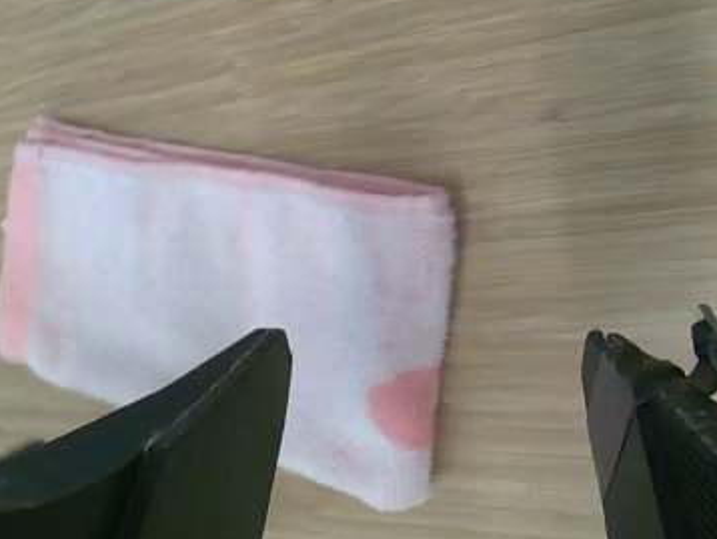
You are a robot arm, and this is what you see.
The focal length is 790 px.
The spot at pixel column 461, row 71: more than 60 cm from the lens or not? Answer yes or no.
No.

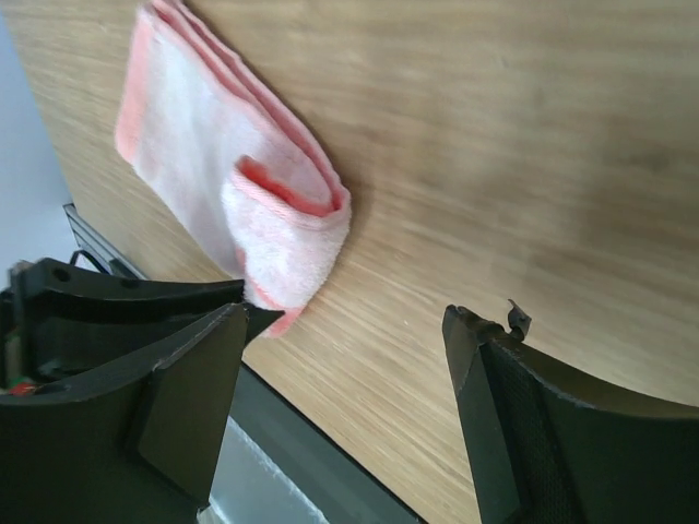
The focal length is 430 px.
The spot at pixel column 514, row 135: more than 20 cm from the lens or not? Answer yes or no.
No.

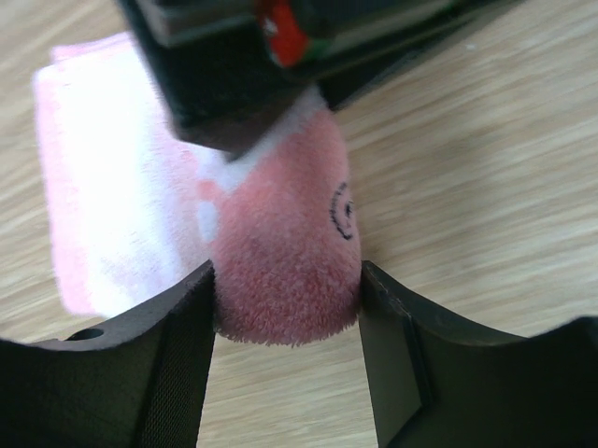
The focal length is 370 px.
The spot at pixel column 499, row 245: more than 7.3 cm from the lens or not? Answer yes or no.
Yes.

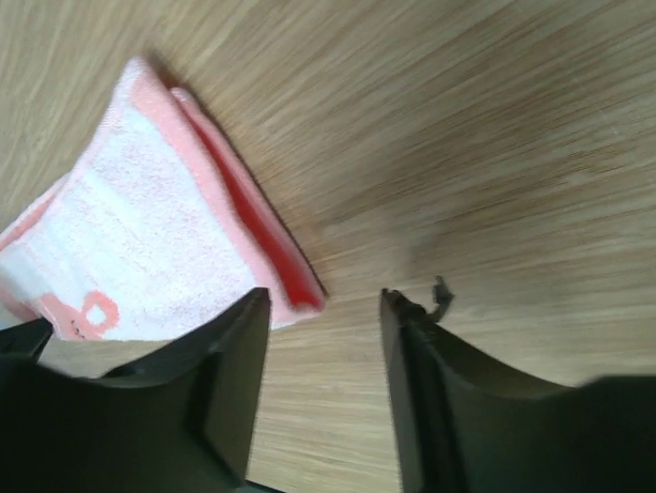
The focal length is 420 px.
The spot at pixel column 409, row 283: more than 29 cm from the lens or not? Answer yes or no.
No.

